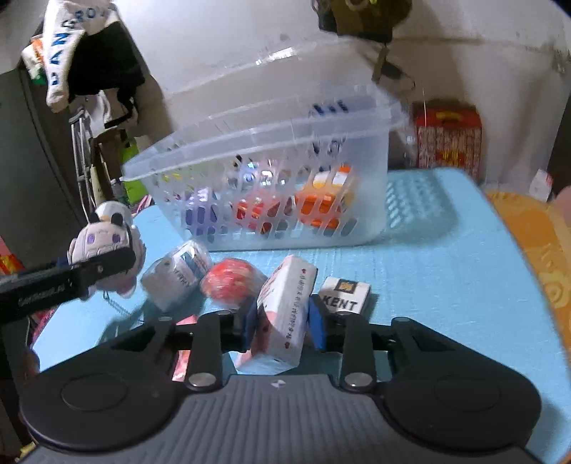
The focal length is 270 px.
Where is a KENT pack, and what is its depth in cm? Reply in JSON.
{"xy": [344, 294], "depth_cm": 18.9}
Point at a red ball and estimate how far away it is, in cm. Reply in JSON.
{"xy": [230, 280], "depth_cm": 19.9}
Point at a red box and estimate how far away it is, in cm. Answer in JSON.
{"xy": [447, 139], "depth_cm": 77.7}
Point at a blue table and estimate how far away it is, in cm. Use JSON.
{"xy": [445, 271], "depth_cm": 19.6}
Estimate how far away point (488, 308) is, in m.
0.15
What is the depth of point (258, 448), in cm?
3.6
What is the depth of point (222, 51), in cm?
85.1
